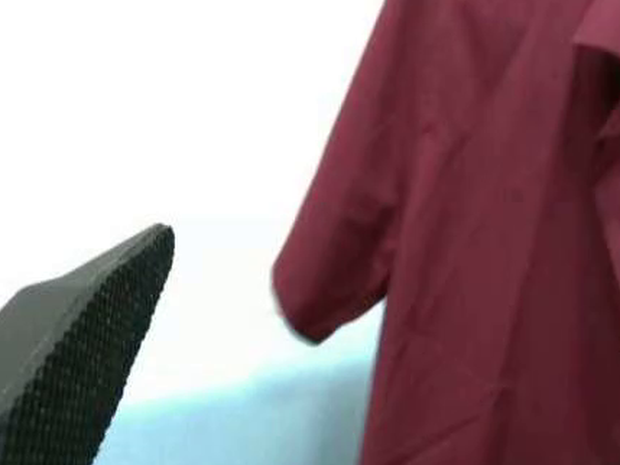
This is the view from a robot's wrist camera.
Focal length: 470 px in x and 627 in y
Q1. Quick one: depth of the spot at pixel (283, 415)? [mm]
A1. 624mm

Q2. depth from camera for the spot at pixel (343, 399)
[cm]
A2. 64.6cm

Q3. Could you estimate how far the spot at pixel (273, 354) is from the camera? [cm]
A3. 61.6cm

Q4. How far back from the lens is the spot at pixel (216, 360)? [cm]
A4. 59.4cm

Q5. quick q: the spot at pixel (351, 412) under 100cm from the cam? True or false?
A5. true

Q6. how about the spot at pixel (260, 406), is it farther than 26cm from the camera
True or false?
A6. true

